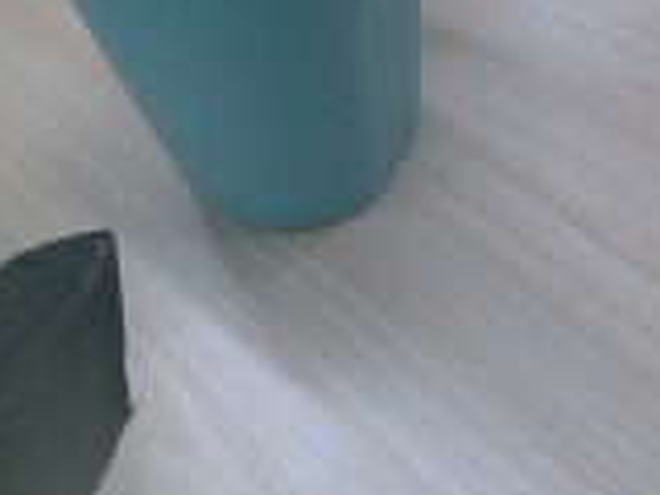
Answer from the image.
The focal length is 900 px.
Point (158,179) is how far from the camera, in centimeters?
27.1 centimeters.
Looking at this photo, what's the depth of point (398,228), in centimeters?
24.5 centimeters.
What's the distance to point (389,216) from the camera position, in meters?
0.248 meters.
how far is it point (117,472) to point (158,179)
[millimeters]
91 millimeters.
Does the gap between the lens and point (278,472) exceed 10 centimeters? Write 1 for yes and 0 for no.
1
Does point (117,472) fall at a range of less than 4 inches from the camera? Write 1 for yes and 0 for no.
0
